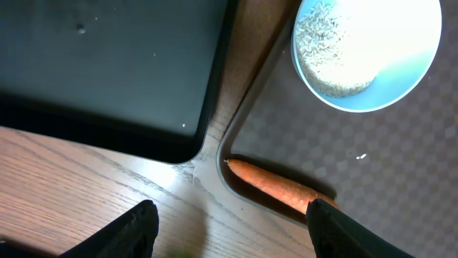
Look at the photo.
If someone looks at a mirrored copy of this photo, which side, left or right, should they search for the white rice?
Left
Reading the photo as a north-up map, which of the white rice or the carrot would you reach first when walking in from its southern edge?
The carrot
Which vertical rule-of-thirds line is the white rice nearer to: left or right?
Right
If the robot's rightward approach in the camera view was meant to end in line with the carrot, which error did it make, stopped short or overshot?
Stopped short
